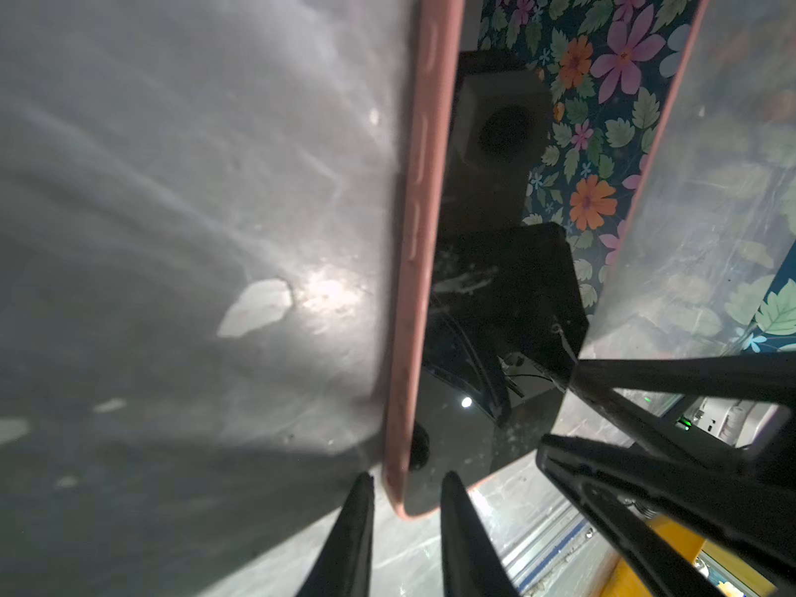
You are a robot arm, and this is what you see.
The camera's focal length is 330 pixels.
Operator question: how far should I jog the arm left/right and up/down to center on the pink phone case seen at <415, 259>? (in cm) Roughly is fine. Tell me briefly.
0 cm right and 6 cm up.
